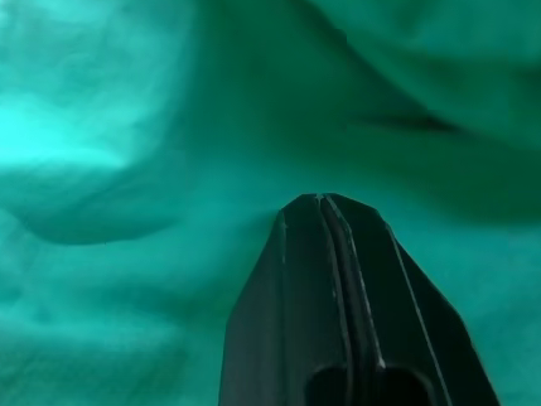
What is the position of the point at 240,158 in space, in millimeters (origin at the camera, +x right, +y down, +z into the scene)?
(-6, -9, 102)

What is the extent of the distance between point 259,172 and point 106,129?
0.03 m

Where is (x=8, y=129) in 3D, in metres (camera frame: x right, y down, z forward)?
(-0.048, -0.014, 0.090)

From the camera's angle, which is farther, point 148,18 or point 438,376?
point 148,18

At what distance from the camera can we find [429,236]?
0.308ft

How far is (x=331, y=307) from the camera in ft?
0.21

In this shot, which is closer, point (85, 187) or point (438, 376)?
point (438, 376)

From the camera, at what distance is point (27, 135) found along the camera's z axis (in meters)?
0.09

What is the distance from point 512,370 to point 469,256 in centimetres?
2.0

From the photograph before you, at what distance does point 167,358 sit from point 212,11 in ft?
0.21

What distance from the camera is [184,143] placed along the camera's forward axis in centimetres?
9.6

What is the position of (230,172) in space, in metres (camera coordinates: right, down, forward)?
(-0.008, -0.006, 0.100)

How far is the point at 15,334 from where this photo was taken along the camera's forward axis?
7.1 centimetres

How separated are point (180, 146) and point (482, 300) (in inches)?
2.39

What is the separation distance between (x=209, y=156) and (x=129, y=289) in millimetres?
30

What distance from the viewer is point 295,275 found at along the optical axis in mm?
68

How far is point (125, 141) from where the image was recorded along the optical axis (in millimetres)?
90

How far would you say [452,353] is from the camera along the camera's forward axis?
0.06 m

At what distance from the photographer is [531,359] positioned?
8.1 cm

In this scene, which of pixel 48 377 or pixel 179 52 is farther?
pixel 179 52

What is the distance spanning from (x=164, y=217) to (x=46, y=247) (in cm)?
2.1
